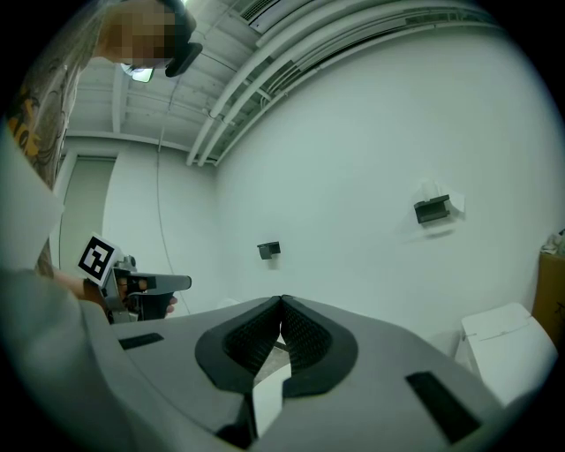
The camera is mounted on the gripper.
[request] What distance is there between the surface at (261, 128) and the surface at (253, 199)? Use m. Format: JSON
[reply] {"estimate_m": 0.9}
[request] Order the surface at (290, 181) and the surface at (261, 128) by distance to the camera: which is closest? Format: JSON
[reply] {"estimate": "surface at (290, 181)"}
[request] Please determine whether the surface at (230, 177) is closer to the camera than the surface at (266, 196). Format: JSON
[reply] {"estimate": false}
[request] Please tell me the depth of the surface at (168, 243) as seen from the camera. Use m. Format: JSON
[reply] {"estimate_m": 1.4}
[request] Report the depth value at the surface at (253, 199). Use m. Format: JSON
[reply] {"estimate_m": 1.4}
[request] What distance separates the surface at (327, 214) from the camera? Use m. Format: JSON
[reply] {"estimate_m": 0.9}
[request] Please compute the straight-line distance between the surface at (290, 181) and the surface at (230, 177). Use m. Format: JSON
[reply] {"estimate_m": 1.1}
